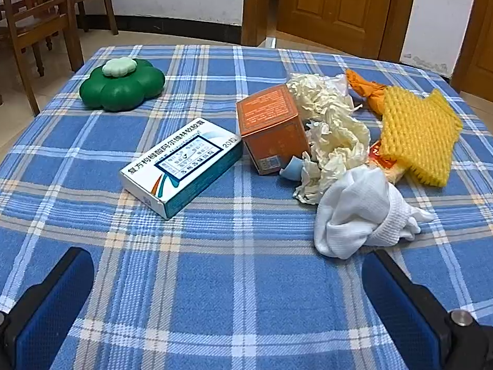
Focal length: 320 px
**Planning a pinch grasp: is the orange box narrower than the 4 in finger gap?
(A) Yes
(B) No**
A

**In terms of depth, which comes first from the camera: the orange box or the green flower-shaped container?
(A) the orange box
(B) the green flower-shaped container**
A

